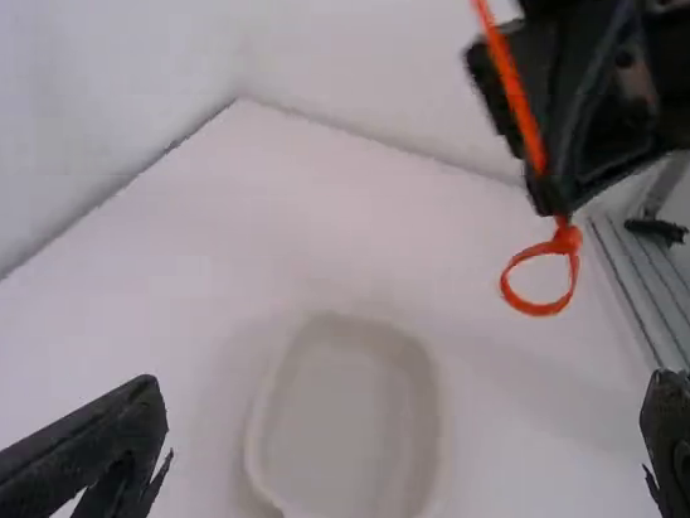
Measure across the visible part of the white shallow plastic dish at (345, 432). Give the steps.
Actual span ≈ 15.1 cm
Opposite edges: (252, 415), (445, 415)
Apparent span = 445 − 252 = 193 px
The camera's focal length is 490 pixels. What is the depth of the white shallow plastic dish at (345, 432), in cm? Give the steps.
Distance = focal length × actual span ÷ apparent span = 490 × 15.1 ÷ 193 = 38.3 cm
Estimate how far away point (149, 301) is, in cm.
45.1
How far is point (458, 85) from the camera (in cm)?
88.1
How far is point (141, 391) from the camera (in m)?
0.087
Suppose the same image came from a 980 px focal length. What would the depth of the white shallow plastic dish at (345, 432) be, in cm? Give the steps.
Distance = focal length × actual span ÷ apparent span = 980 × 15.1 ÷ 193 = 76.7 cm
